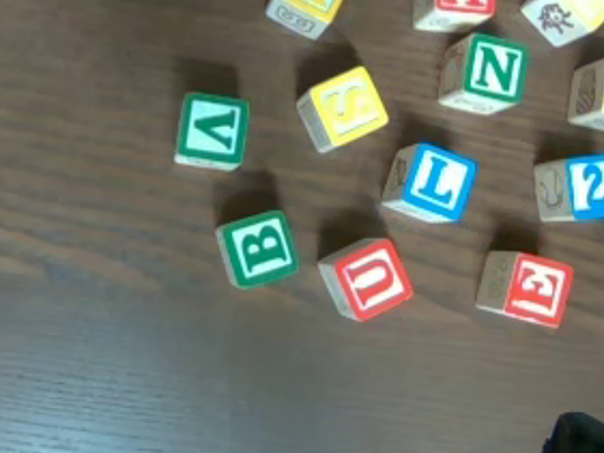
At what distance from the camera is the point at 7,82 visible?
32.6 centimetres

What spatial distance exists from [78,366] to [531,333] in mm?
233

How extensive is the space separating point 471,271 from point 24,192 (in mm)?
230

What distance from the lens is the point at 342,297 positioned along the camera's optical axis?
34.1 centimetres

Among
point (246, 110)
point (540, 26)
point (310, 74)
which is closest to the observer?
point (246, 110)

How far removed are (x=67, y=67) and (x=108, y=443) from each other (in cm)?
18.6

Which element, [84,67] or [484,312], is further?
[484,312]

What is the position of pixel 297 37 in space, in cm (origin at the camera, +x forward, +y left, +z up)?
(35.9, 0.3, 9.7)

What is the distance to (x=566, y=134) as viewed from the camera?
390 millimetres

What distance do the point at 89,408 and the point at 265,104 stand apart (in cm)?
17.5

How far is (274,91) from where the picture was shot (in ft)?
1.17

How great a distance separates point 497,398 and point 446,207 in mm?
109

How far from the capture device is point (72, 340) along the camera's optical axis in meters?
0.33

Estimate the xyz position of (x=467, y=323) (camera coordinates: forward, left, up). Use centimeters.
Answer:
(37.6, -8.3, -4.9)

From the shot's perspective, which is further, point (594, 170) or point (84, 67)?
point (594, 170)

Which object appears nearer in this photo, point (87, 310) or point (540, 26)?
point (87, 310)

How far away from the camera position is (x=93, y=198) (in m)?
0.33

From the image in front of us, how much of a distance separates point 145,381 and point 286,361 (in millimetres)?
71

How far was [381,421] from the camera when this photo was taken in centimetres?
36.5

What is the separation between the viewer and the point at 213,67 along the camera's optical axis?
349 millimetres

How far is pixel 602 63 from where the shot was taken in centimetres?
36.8

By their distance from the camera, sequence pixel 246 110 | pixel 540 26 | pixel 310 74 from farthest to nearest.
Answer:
pixel 540 26 > pixel 310 74 > pixel 246 110

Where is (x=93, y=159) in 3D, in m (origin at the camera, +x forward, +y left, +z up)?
(0.335, 0.103, 0.033)
